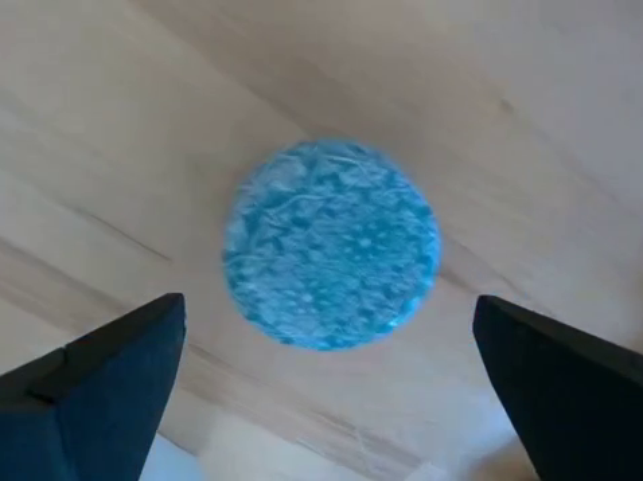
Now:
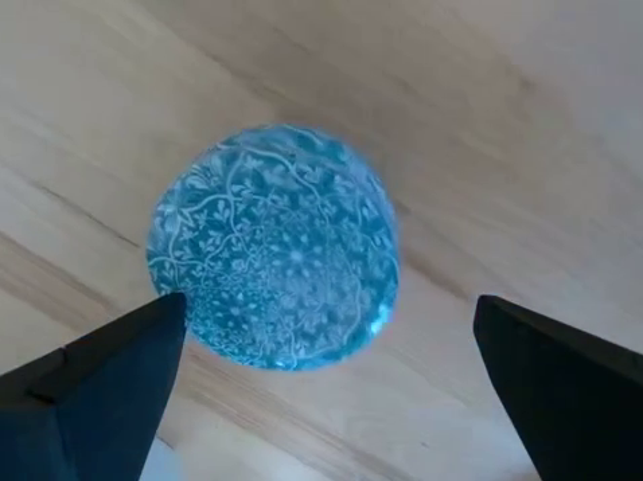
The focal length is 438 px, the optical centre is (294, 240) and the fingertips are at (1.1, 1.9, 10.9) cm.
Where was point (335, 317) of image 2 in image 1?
[390, 294]
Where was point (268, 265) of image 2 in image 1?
[340, 253]
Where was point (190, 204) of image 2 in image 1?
[275, 205]
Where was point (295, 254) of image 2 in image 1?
[364, 241]
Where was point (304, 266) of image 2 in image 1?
[370, 251]
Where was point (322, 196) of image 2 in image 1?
[387, 191]
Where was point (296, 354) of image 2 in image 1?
[356, 330]
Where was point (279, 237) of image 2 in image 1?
[351, 227]
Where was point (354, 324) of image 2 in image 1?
[406, 298]
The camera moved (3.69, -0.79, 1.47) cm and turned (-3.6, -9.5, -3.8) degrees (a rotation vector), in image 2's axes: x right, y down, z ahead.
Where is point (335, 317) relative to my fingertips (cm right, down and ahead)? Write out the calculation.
Match in image 1: (390, 294)
Lens distortion: small
Without the rotation = (390, 294) rotated by (3.6, 9.5, 3.8) degrees = (466, 277)
Parallax in x = 466 - 335 = 131 px
Pixels from centre = 466 - 294 = 172 px
Depth = (focal length * move right - pixels from centre * move ahead) / parallax = (438 * 3.69 - 172 * 1.47) / 131 = (1616.22 - 252.84) / 131 = 1363.38 / 131 = 10.4 cm
Right of the camera = (x - centre x) * depth / focal length = (335 - 294) * 10.4 / 438 = 1.0 cm
Down from the camera = (y - centre y) * depth / focal length = (317 - 240) * 10.4 / 438 = 1.8 cm
From the fingertips = (right, down, depth) - fingertips = (1.0, 1.8, 10.4) - (1.1, 1.9, 10.9) = (-0.1, -0.1, -0.5) cm
Between the fingers? yes
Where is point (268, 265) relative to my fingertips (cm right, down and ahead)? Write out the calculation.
Match in image 1: (340, 253)
Lens distortion: small
Without the rotation = (340, 253) rotated by (3.6, 9.5, 3.8) degrees = (415, 231)
Parallax in x = 415 - 268 = 147 px
Pixels from centre = 415 - 294 = 121 px
Depth = (focal length * move right - pixels from centre * move ahead) / parallax = (438 * 3.69 - 121 * 1.47) / 147 = (1616.22 - 177.87) / 147 = 1438.35 / 147 = 9.8 cm
Right of the camera = (x - centre x) * depth / focal length = (268 - 294) * 9.8 / 438 = -0.6 cm
Down from the camera = (y - centre y) * depth / focal length = (265 - 240) * 9.8 / 438 = 0.6 cm
From the fingertips = (right, down, depth) - fingertips = (-0.6, 0.6, 9.8) - (1.1, 1.9, 10.9) = (-1.7, -1.3, -1.1) cm
Between the fingers? maybe
